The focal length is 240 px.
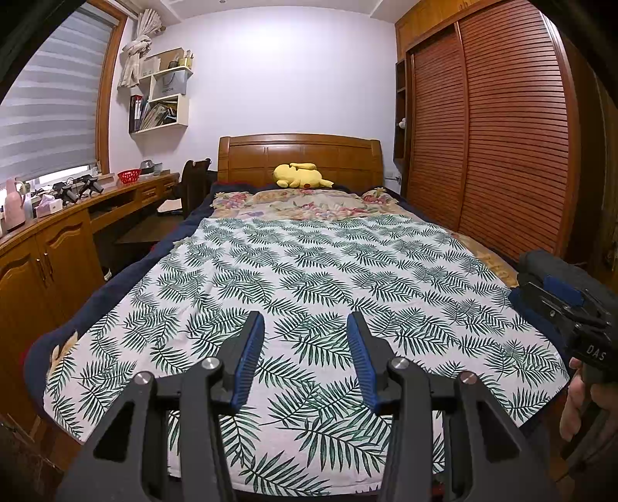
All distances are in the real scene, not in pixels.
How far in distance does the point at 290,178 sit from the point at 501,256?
58.94 inches

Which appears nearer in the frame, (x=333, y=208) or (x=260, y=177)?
(x=333, y=208)

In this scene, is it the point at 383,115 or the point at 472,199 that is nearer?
the point at 472,199

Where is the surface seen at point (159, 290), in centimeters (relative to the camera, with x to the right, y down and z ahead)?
(-42.6, 10.0, 58.5)

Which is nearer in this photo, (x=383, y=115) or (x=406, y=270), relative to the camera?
(x=406, y=270)

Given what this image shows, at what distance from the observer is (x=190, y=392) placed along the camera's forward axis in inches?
2.45

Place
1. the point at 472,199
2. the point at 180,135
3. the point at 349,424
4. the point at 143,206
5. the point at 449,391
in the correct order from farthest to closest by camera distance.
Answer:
the point at 180,135 → the point at 143,206 → the point at 472,199 → the point at 349,424 → the point at 449,391

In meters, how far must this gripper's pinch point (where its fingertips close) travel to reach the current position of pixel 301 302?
0.464

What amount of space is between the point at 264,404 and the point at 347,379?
14.8 centimetres

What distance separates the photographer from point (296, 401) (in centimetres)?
32.3

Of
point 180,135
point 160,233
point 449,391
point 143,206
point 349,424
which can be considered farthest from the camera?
point 180,135

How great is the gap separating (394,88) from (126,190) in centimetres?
241.0

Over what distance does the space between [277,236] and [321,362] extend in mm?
674

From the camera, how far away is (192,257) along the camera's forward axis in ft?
2.574

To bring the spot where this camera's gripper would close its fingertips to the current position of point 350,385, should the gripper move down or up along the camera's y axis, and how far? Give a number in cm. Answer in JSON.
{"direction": "down", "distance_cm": 18.4}

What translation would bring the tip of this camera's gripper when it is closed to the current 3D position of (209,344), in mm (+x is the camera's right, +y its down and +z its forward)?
(-195, 143, 296)

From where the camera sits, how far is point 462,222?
1.120 meters

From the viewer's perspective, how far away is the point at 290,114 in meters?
1.837

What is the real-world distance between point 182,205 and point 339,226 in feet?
3.116

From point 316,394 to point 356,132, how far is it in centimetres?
215.8

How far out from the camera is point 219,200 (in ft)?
5.127

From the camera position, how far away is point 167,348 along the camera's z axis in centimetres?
38.8

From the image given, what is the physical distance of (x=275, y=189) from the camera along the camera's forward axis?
69.03 inches

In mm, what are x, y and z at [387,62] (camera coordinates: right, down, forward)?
(788, -1897, 1637)

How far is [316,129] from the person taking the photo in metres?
1.911

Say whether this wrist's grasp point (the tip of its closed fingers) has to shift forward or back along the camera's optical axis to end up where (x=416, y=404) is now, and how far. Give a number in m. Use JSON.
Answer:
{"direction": "back", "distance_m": 0.075}

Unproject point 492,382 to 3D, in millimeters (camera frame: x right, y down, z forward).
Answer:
(349, 238, 294)
